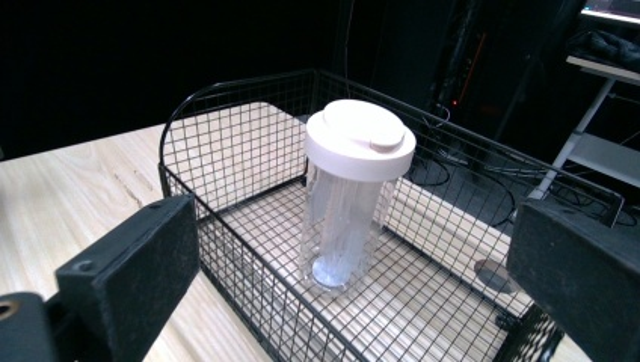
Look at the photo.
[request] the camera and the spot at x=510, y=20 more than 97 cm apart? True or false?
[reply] true
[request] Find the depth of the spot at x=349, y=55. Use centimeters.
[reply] I'd say 160.6 cm.
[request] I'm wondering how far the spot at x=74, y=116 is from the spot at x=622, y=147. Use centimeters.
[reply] I'd say 218.4 cm.
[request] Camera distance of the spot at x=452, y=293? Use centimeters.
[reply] 35.2 cm or so.
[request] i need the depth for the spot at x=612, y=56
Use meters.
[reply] It's roughly 1.088 m from the lens.
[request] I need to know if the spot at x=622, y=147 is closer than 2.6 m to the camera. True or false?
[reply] true
